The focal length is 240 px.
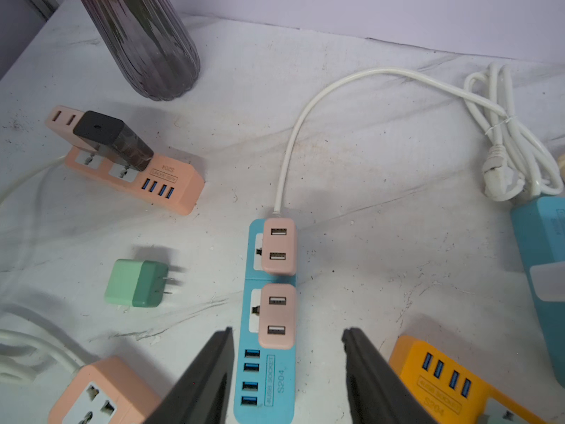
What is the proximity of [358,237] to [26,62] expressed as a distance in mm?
573

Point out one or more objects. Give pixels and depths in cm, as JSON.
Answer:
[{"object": "loose green plug", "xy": [136, 283], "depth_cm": 23.3}, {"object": "blue strip", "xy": [265, 389], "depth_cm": 19.5}]

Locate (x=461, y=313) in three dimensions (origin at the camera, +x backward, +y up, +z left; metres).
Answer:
(-0.232, -0.093, -0.176)

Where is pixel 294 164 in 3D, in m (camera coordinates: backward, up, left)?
(-0.295, 0.056, -0.015)

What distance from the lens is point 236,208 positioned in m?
0.281

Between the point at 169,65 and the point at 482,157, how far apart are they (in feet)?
1.314

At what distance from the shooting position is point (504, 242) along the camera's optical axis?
25.1 centimetres

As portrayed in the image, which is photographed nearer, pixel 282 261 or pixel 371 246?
pixel 282 261

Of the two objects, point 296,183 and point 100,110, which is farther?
point 100,110

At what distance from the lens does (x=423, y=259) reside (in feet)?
0.821

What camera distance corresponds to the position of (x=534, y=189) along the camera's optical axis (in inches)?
9.28

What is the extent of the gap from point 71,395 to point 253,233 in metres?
0.196

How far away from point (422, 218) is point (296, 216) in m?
0.141

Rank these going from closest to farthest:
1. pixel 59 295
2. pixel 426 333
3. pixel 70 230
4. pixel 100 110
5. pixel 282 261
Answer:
pixel 282 261 → pixel 426 333 → pixel 59 295 → pixel 70 230 → pixel 100 110

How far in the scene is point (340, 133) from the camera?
1.002 ft

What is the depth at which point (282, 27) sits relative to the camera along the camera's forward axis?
1.223ft

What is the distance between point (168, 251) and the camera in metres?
0.270

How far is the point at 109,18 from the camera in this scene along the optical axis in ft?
0.831
